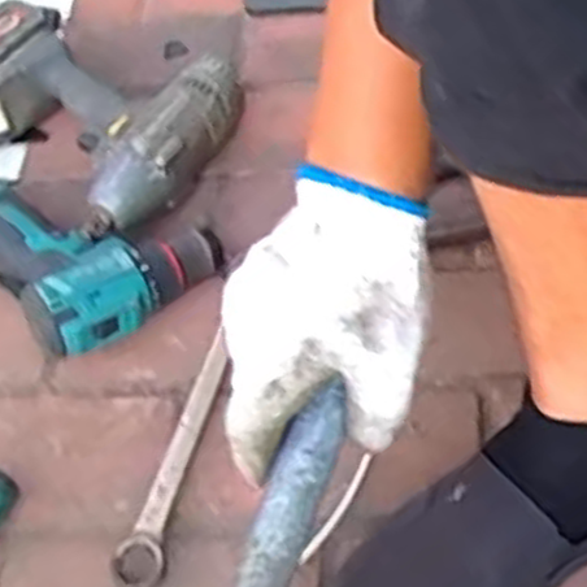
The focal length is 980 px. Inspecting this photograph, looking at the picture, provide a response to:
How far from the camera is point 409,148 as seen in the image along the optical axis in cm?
43.1

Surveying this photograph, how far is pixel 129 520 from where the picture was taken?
0.630 metres

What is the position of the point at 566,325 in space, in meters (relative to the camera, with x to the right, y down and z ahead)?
(0.118, 0.014, 0.421)

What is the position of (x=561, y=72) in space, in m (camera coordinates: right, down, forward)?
(0.069, -0.057, 0.249)

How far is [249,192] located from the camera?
779 millimetres

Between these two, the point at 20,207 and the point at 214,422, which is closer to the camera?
the point at 214,422

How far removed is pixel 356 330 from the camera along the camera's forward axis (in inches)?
16.65

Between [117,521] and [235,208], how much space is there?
259 mm

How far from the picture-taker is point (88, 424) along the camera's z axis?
0.670m

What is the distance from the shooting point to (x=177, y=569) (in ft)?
1.969

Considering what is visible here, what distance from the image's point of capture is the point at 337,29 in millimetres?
442

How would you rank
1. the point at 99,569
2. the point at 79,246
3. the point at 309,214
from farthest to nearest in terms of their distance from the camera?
1. the point at 79,246
2. the point at 99,569
3. the point at 309,214

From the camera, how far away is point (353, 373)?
431 mm

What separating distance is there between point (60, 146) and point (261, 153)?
0.176 metres

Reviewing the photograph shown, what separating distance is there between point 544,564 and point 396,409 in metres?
0.133

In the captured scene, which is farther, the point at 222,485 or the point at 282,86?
the point at 282,86

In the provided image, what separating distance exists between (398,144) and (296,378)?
0.112 meters

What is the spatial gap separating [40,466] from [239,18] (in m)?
0.459

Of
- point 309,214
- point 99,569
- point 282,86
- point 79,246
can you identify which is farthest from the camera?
point 282,86

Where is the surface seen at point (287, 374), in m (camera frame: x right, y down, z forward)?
(-0.002, 0.035, 0.429)

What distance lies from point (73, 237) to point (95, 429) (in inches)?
5.68

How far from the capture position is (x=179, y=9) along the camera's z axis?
92.7cm

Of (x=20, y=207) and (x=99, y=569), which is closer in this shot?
(x=99, y=569)
